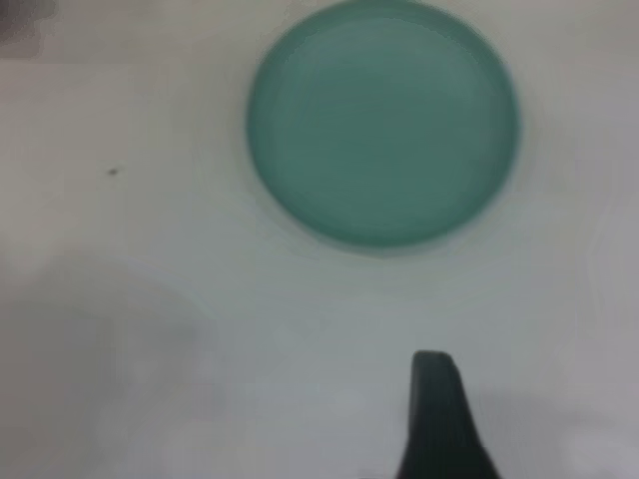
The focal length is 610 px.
<question>What's the straight distance from pixel (295, 265) over to pixel (306, 272), in inches?</question>
<answer>0.4 in</answer>
<question>What's the straight distance from pixel (296, 77) over to pixel (256, 158), in inches?</question>
<answer>3.0 in</answer>
<question>What's the straight distance from pixel (176, 147) over to pixel (382, 345), in inches?</question>
<answer>8.8 in</answer>
